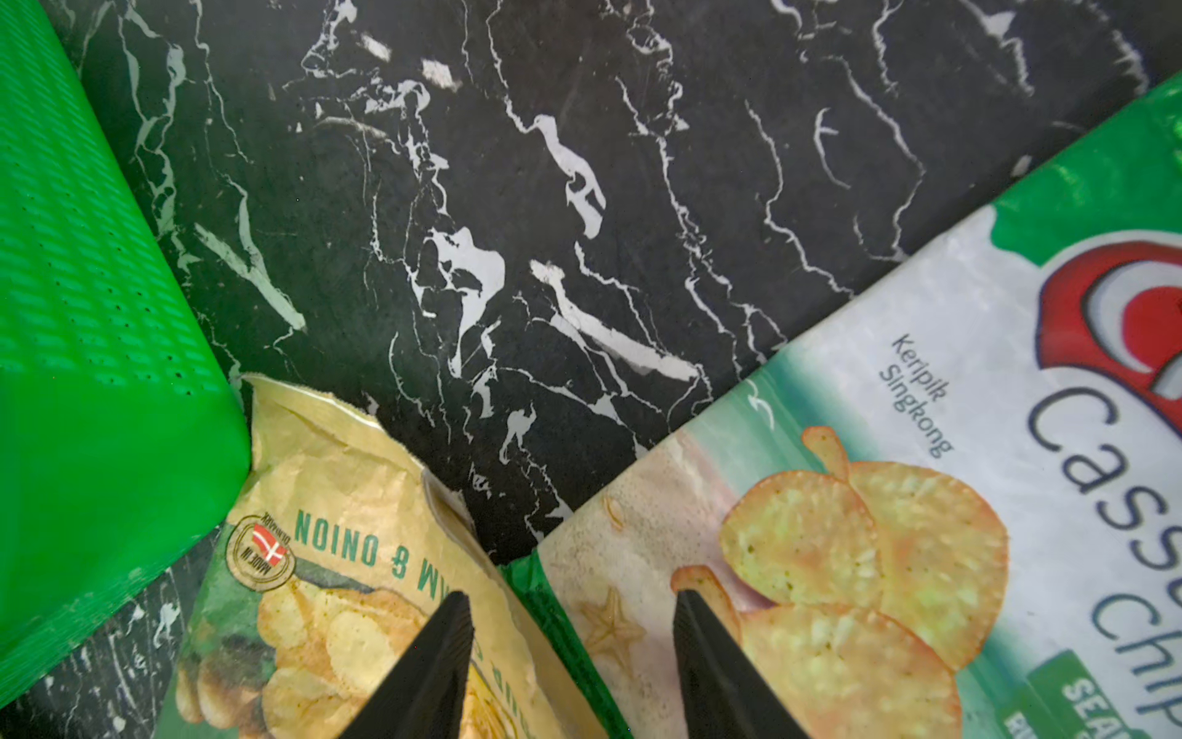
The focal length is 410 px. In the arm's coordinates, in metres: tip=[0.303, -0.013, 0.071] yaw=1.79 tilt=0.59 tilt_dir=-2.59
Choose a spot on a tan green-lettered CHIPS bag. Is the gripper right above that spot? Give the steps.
Tan green-lettered CHIPS bag: pixel (333, 576)
Going straight down, the gripper lands at: (600, 559)
Gap right in the picture ~ -0.101 m
Gap up in the picture ~ -0.014 m
Picture right, in the arm's axes = (cos(yaw), sin(yaw)) = (cos(1.79), sin(1.79)) = (-0.217, 0.976)
Picture up, in the arm's axes = (-sin(yaw), cos(yaw)) = (-0.976, -0.217)
Move = gap right * picture right + gap up * picture up = -0.101 * (-0.217, 0.976) + (-0.014) * (-0.976, -0.217) = (0.036, -0.096) m
New position = tip + move = (0.303, -0.013) + (0.036, -0.096) = (0.339, -0.109) m
Distance to move = sqrt(0.036**2 + (-0.096)**2) = 0.103 m
Lined up (within 0.02 m)? 0.103 >= 0.02, so no
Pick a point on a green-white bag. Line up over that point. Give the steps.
Green-white bag: pixel (896, 479)
Going straight down, the gripper lands at: (600, 559)
Gap right in the picture ~ 0.089 m
Gap up in the picture ~ 0.024 m
Picture right, in the arm's axes = (cos(yaw), sin(yaw)) = (cos(1.79), sin(1.79)) = (-0.217, 0.976)
Picture up, in the arm's axes = (-sin(yaw), cos(yaw)) = (-0.976, -0.217)
Move = gap right * picture right + gap up * picture up = 0.089 * (-0.217, 0.976) + 0.024 * (-0.976, -0.217) = (-0.043, 0.082) m
New position = tip + move = (0.303, -0.013) + (-0.043, 0.082) = (0.260, 0.069) m
Distance to move = sqrt((-0.043)**2 + 0.082**2) = 0.093 m
Lined up before the move (within 0.02 m)? 0.093 >= 0.02, so no
